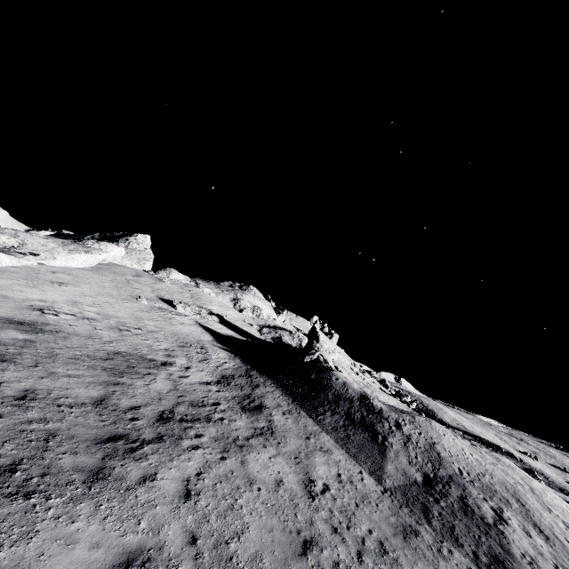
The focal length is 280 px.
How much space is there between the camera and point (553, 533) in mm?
12320

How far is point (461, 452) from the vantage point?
56.1 ft

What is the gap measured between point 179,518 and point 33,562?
8.47ft

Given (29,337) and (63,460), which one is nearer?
(63,460)

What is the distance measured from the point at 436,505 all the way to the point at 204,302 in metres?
31.5

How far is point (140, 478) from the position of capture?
6.90m

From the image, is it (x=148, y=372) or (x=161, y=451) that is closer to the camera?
(x=161, y=451)

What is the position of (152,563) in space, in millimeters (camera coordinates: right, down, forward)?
(-2280, 4814, 4914)

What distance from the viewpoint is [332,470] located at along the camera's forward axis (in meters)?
11.2

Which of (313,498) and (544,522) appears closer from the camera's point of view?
(313,498)

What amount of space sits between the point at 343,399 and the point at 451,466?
6.49 m

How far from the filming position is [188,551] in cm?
539

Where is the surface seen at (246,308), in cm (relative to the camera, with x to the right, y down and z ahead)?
(-579, 361, 4356)

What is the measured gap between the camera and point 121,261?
3762 centimetres

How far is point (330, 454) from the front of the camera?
492 inches

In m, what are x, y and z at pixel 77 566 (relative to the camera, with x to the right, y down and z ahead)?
(-3.18, 4.34, 4.38)

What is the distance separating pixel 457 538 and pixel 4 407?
14.5m

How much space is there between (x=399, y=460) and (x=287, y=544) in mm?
9284

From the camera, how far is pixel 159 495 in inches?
259

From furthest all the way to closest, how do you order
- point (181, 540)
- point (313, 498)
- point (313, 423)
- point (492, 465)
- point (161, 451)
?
point (492, 465) → point (313, 423) → point (313, 498) → point (161, 451) → point (181, 540)

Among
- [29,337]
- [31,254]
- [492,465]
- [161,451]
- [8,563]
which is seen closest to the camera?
[8,563]

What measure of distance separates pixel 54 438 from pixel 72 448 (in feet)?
1.87

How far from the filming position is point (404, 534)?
28.7ft
